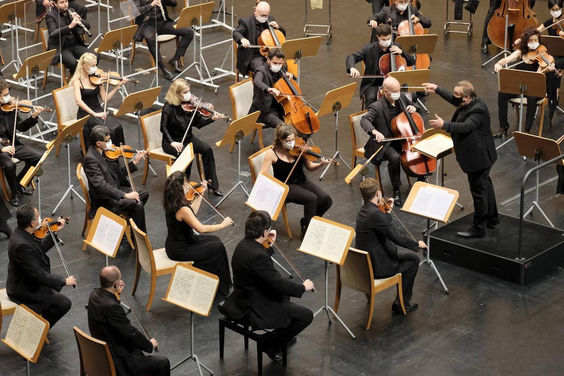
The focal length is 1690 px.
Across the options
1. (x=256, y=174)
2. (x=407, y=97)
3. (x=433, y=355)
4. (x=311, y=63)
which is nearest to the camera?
(x=433, y=355)

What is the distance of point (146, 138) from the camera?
58.0 ft

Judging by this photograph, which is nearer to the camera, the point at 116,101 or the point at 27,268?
the point at 27,268

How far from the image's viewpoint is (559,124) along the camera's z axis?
20562 mm

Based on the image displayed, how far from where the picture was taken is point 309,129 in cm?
1847

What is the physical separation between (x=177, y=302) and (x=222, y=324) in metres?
0.77

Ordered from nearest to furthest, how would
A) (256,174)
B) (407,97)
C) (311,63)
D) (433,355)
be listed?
1. (433,355)
2. (256,174)
3. (407,97)
4. (311,63)

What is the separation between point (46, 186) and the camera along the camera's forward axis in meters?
18.0

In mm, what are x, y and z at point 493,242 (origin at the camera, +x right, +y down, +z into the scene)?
(1894, 486, 15094)

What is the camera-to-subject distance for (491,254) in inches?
574

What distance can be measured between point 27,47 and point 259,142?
14.0 feet

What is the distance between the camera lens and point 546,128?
66.8 feet

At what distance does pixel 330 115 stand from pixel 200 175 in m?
3.64

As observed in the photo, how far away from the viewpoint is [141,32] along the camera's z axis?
22.1m

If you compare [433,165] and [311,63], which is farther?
[311,63]

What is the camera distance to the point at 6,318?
539 inches

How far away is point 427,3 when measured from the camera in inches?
1137

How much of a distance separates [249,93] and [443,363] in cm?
764

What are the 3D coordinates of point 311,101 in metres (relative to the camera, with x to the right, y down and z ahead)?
(0.38, -1.13, 21.89)

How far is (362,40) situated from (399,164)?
29.7 feet

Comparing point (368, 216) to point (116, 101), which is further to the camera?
point (116, 101)

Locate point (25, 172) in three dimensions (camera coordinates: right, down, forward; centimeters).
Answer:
(-268, -17, 1762)

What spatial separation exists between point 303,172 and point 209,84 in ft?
21.8
